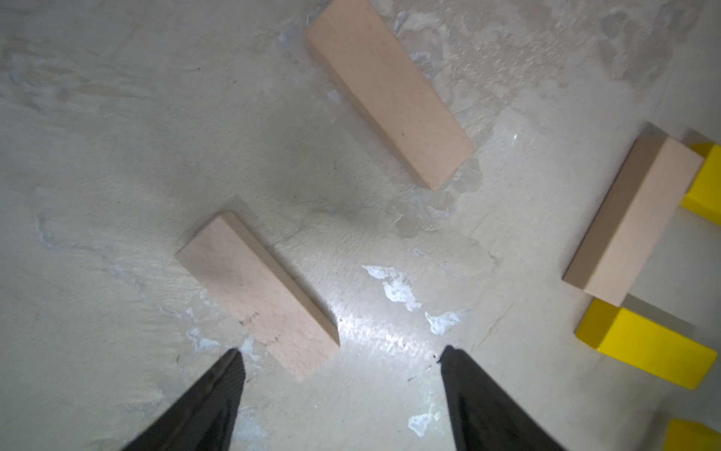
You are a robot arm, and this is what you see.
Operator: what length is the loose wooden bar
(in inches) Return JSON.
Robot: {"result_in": 3.5}
